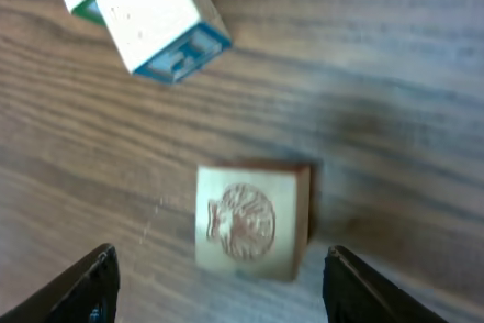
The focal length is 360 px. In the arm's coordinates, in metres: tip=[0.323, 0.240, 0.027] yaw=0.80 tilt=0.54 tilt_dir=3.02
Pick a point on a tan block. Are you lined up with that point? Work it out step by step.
Tan block: pixel (250, 222)
Spot straight below the gripper: (227, 255)
Error right in the image ≈ 0.007 m
Error up in the image ≈ 0.011 m
Image right, in the arm's axes = (cos(yaw), sin(yaw)) = (cos(0.80), sin(0.80)) = (0.697, 0.717)
Image up, in the arm's axes = (-sin(yaw), cos(yaw)) = (-0.717, 0.697)
Move = error right × image right + error up × image up = 0.007 × (0.697, 0.717) + 0.011 × (-0.717, 0.697) = (-0.003, 0.013) m
New position = tip + move = (0.323, 0.240) + (-0.003, 0.013) = (0.320, 0.253) m
Length of the move = √((-0.003)² + 0.013²) = 0.013 m
Lined up (within 0.02 m)? 0.013 < 0.02, so yes
